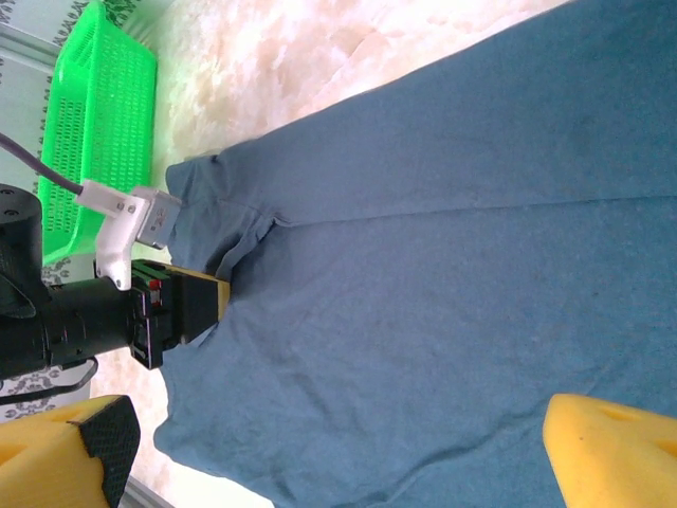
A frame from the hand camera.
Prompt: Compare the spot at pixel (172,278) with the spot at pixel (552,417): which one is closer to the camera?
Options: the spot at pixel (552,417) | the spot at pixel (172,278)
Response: the spot at pixel (552,417)

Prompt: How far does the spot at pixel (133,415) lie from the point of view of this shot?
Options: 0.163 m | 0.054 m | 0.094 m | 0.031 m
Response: 0.094 m

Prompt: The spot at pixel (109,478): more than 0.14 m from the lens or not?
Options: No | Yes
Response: No

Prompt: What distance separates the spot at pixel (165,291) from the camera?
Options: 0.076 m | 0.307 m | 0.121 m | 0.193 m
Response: 0.307 m

